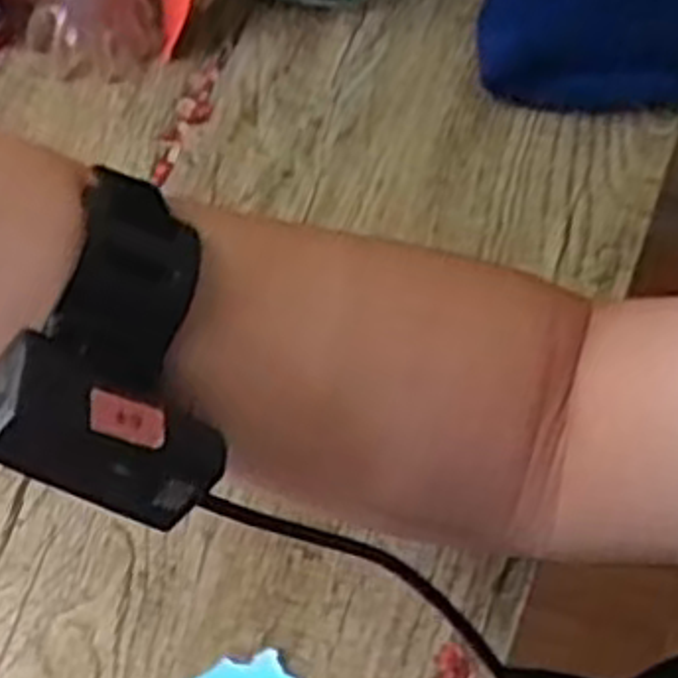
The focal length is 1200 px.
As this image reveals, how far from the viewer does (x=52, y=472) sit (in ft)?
1.003

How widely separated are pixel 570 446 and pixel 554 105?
214 millimetres

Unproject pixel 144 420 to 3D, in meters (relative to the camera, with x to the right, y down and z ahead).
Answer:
(-0.052, 0.022, 0.318)

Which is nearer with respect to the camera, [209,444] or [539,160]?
[209,444]

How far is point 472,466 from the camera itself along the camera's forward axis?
1.249 feet

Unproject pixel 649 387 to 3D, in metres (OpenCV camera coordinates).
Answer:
(0.091, 0.015, 0.366)

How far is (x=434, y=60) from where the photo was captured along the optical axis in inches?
22.10

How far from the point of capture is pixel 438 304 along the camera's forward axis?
1.290 ft

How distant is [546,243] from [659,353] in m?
0.153

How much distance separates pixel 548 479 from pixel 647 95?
8.80 inches

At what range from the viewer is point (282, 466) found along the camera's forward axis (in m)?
0.369

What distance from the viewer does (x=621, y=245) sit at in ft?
1.712

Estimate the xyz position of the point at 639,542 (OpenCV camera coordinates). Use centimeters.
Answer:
(9.4, 6.5, 38.2)

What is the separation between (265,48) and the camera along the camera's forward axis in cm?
55.8

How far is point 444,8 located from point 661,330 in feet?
0.812

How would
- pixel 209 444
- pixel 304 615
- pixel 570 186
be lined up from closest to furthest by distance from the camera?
pixel 209 444 < pixel 304 615 < pixel 570 186

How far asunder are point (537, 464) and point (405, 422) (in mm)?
45

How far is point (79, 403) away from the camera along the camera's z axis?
1.015ft

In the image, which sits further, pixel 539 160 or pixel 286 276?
pixel 539 160

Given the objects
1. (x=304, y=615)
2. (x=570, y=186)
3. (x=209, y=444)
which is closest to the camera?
(x=209, y=444)

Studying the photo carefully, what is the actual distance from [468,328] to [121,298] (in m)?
0.118

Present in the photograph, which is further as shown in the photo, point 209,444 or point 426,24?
point 426,24

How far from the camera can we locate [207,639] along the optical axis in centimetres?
43.6
